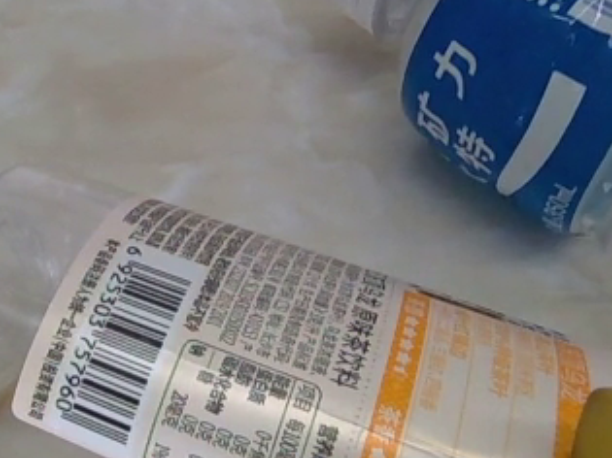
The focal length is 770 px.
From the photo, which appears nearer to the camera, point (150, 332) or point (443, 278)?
point (150, 332)

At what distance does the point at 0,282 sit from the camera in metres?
0.120

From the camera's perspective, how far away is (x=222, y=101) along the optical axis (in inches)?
8.53

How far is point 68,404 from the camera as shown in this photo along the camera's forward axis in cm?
11.4

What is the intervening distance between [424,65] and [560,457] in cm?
9.9

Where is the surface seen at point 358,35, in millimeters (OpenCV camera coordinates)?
(16, -60, 238)

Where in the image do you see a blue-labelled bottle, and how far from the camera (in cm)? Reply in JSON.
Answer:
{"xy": [572, 70], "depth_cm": 16.0}

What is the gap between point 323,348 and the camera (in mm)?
111

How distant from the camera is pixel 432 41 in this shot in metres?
0.176

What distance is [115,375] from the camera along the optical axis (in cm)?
11.3

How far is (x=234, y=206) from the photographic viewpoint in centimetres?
19.5

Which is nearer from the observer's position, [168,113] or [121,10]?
[168,113]

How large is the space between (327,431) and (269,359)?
1.2 centimetres

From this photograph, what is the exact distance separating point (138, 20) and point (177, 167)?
0.209 ft

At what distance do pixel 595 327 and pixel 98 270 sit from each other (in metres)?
0.120

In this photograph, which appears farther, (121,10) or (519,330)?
(121,10)

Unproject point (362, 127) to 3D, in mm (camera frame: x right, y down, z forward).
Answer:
(15, -29, 216)

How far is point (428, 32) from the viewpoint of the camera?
0.177 meters
